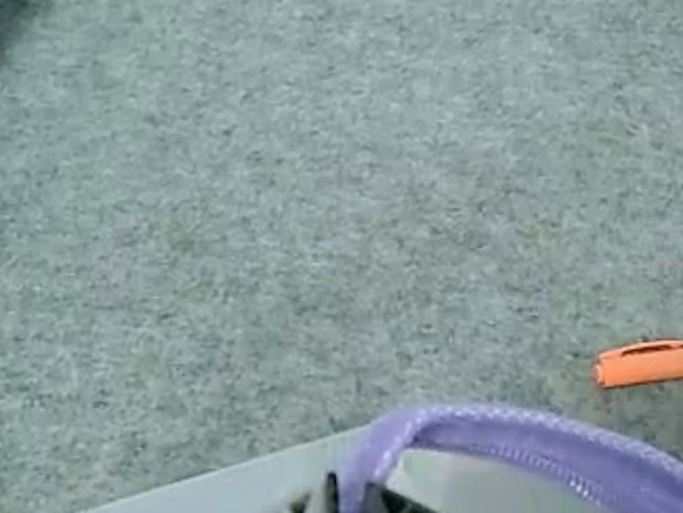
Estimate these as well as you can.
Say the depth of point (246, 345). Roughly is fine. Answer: 31cm or so.
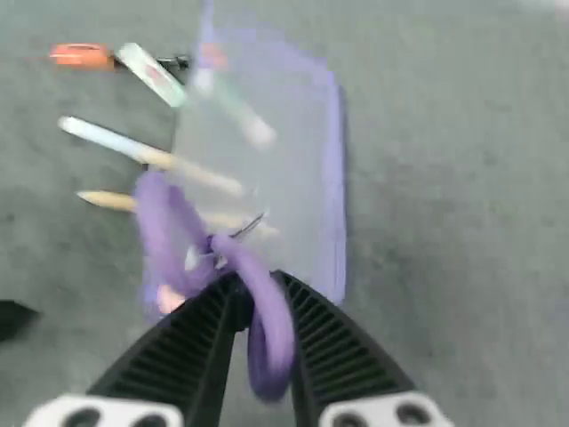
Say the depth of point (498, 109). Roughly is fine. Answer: 35cm or so.
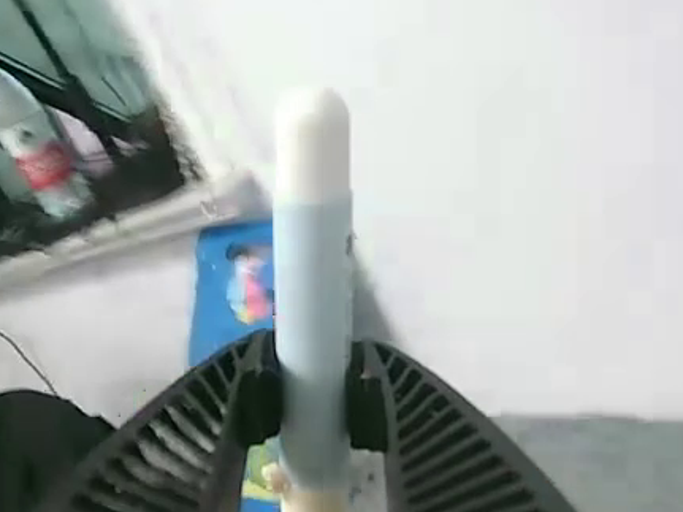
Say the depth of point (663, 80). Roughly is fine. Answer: 44cm or so.
